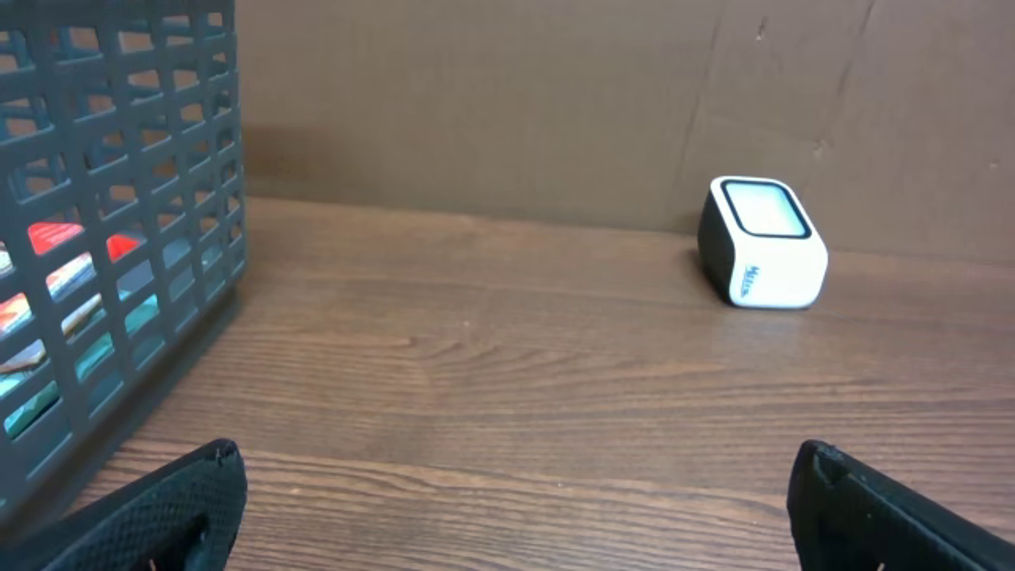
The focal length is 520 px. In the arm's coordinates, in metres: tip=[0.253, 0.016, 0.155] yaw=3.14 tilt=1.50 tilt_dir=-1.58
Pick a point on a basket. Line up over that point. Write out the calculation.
Basket: at (80, 192)
Going straight down, the gripper lands: below the image
Offset right in the image ~ -0.188 m
Offset up in the image ~ 0.151 m
Image right, in the arm's axes = (cos(yaw), sin(yaw)) = (cos(3.14), sin(3.14)) = (-1.000, 0.002)
Image up, in the arm's axes = (-sin(yaw), cos(yaw)) = (-0.002, -1.000)
Move = offset right * image right + offset up * image up = -0.188 * (-1.000, 0.002) + 0.151 * (-0.002, -1.000) = (0.188, -0.151) m
Goal = tip + move = (0.253, 0.016) + (0.188, -0.151) = (0.441, -0.135) m
Distance to move = sqrt(0.188**2 + (-0.151)**2) = 0.241 m
Lined up before moving (within 0.02 m)? 0.241 >= 0.02, so no
